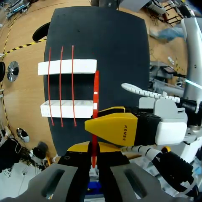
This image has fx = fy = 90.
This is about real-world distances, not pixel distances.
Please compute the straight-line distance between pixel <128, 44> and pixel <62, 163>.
~63.6 centimetres

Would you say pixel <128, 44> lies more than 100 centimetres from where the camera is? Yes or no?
no

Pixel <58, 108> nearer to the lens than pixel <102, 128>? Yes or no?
no

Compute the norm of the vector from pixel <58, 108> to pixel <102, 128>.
~37.3 centimetres

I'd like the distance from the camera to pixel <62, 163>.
~5.1 centimetres

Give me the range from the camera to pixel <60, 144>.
~56.6 centimetres

